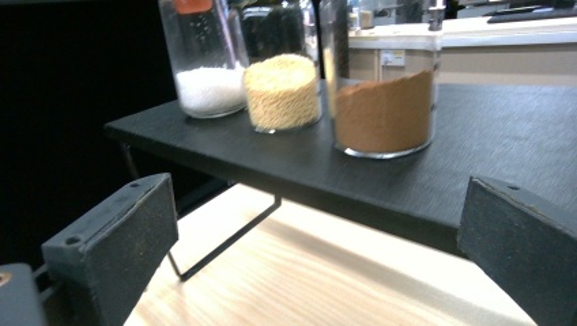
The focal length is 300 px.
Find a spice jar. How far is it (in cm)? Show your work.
Position in the image: (381, 98)
Opposite edges: (373, 156), (381, 26)
Span in pixels = sqrt((381 - 373)^2 + (156 - 26)^2) = 130 px
Real span ≈ 6.4 cm
Distance from the camera = focal length * real span / span in pixels = 300 * 6.4 / 130 = 14.8 cm
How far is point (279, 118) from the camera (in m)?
0.210
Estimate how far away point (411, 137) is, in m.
0.155
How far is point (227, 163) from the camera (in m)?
0.185
